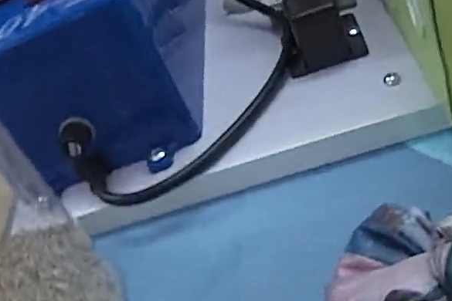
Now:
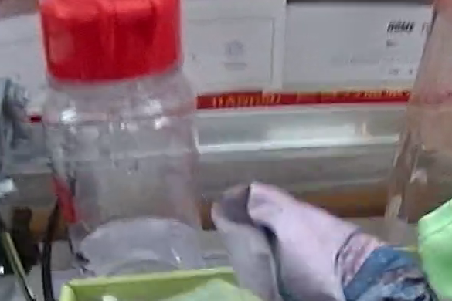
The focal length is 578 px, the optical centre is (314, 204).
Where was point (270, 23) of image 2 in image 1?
out of view
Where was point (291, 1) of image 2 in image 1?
out of view
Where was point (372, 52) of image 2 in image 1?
out of view
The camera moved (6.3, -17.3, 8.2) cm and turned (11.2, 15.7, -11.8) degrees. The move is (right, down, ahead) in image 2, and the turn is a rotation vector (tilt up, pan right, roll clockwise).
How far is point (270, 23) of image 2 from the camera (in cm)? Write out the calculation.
Match in image 1: out of view, so can't triangulate
Estimated depth ≈ 32.6 cm
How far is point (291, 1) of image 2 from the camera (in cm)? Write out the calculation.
Match in image 1: out of view, so can't triangulate
Estimated depth ≈ 32.1 cm
